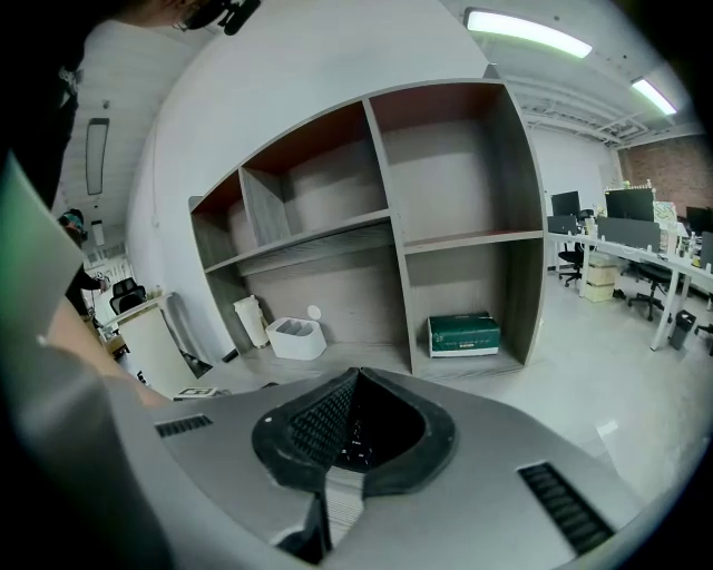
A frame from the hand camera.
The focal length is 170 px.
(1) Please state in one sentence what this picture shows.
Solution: The picture shows an indoor office space with a mostly empty shelving unit against a white wall, viewed from above a grey device in the foreground.
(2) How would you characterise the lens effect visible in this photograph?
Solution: The photograph shows strong wide-angle distortion, with straight edges appearing curved and the corners darkened.
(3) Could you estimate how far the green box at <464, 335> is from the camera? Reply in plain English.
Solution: About 319 millimeters.
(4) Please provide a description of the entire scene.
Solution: A grey device with a dark central opening occupies the foreground, facing a wood-toned shelving unit that holds a green and white package and a white container with compartments. To the right, white desks with monitors and office chairs stand on a pale floor near a brick wall. On the left, part of a person is visible close to the camera, with further office furniture behind.
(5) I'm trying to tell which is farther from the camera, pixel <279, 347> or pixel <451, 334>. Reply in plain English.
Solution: Pixel <279, 347> is deeper.
